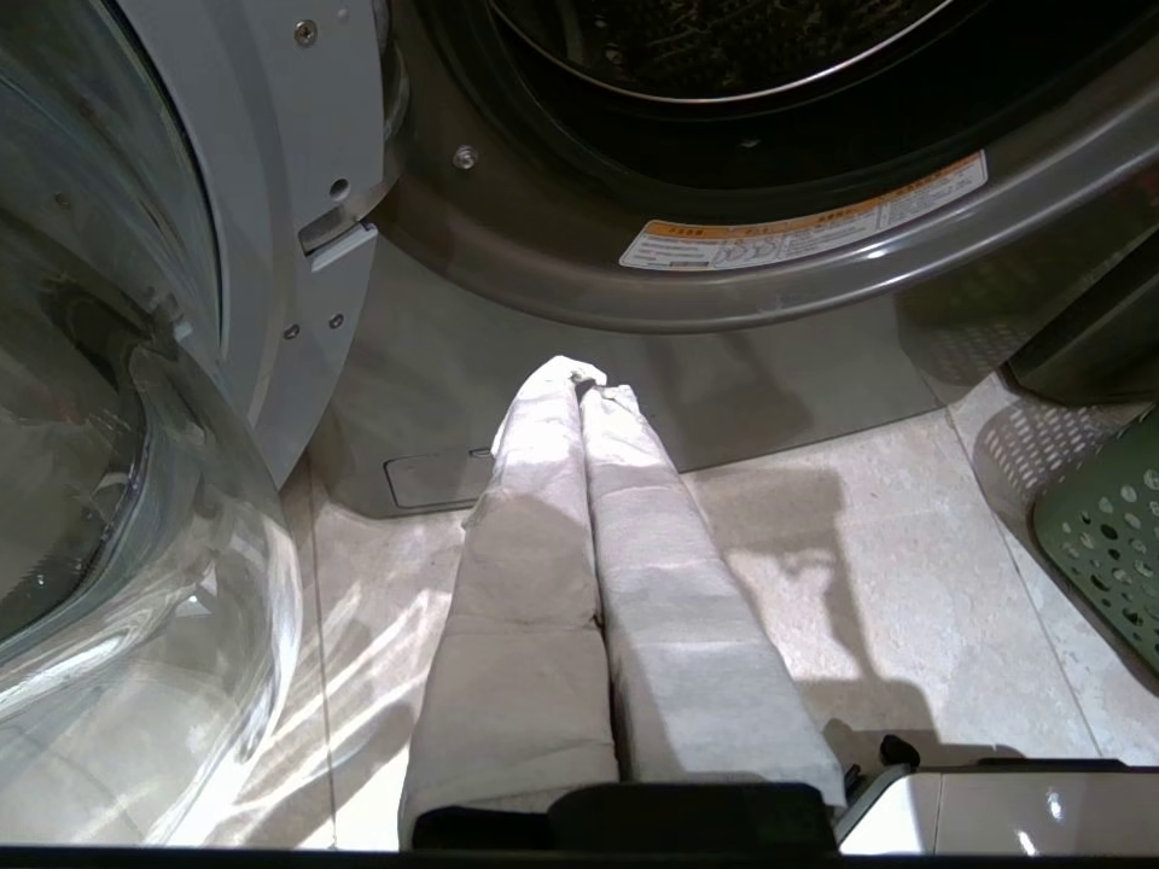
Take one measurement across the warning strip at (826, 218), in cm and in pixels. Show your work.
Actual size ≈ 24.4 cm
Endpoints: (619, 262), (983, 185)
Size in pixels = sqrt((983 - 619)^2 + (262 - 185)^2) = 372 px
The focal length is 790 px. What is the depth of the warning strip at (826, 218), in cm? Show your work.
Depth = focal length * actual size / size in pixels = 790 * 24.4 / 372 = 51.8 cm
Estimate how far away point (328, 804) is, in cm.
65.6
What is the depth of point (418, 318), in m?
0.466
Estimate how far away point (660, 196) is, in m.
0.452
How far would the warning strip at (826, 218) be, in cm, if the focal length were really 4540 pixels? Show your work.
Depth = focal length * actual size / size in pixels = 4540 * 24.4 / 372 = 297.8 cm
